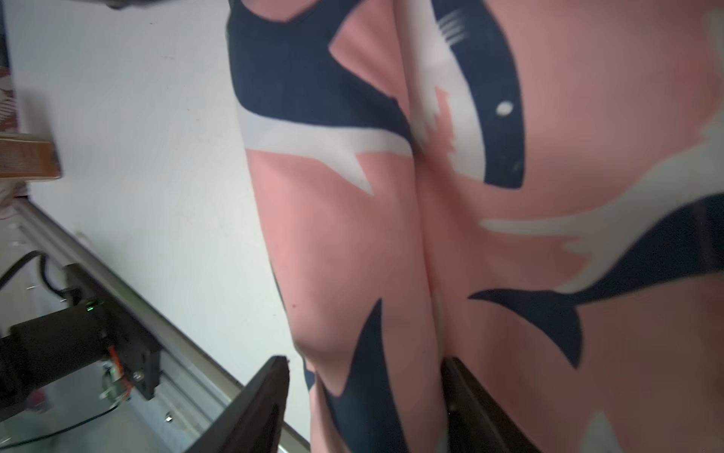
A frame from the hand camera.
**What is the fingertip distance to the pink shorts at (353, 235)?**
2.0 inches away.

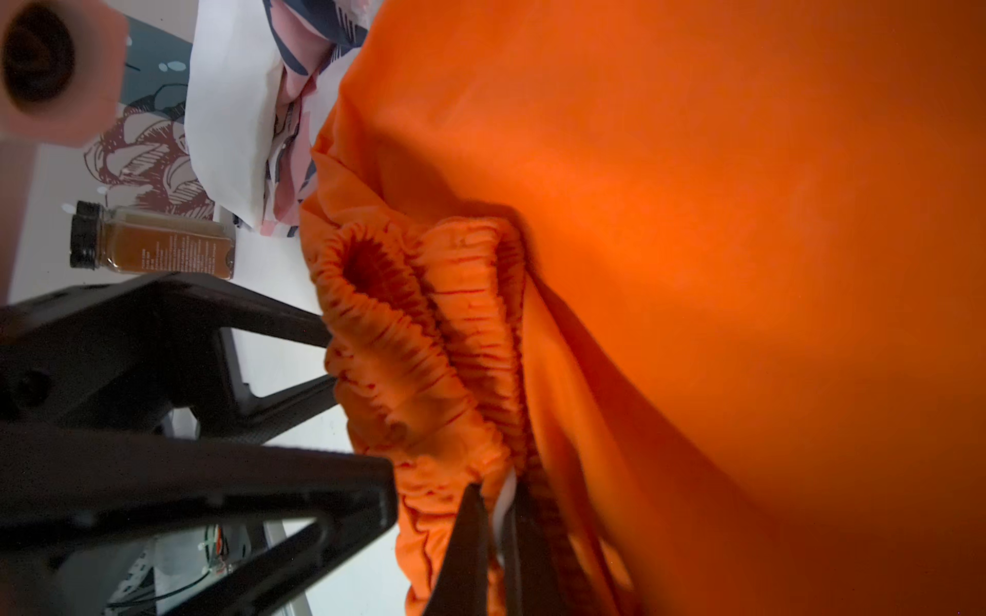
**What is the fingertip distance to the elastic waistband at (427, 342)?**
1.8 inches away.

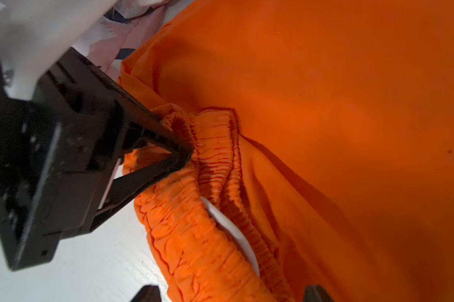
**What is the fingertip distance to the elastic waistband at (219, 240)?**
2.1 inches away.

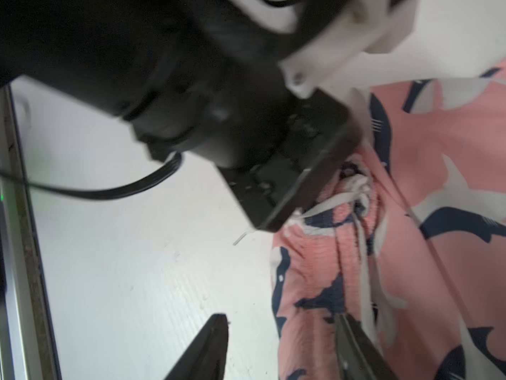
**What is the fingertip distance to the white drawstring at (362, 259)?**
3.3 inches away.

